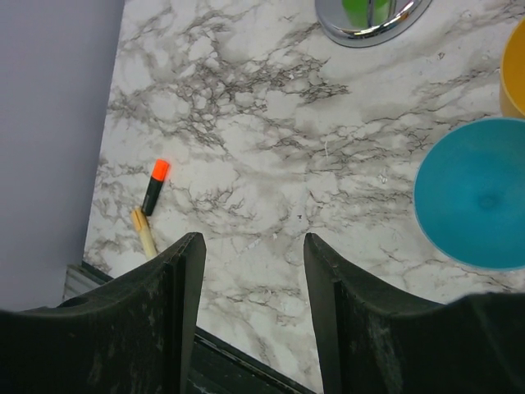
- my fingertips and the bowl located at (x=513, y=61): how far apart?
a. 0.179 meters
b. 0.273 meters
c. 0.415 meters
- a. 0.179 meters
